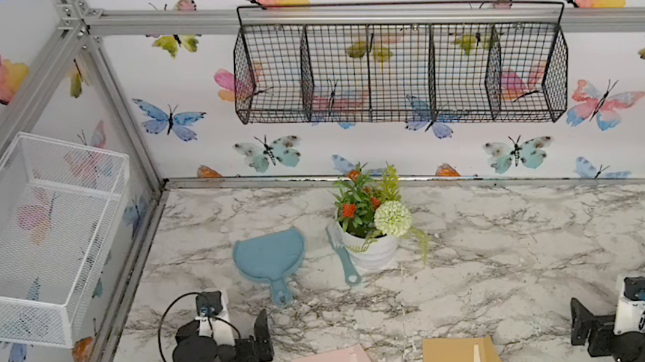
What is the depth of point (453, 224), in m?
1.166
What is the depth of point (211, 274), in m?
1.081
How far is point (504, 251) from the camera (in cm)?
112.2
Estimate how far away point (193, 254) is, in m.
1.118
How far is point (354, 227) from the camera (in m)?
0.978
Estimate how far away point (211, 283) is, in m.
1.065
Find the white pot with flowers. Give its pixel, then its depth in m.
(369, 210), 0.988 m
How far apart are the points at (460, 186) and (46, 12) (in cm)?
84.8
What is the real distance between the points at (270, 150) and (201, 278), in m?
0.326
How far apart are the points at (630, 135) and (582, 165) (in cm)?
11.8
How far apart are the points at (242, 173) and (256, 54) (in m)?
0.349
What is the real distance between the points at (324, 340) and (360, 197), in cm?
26.7
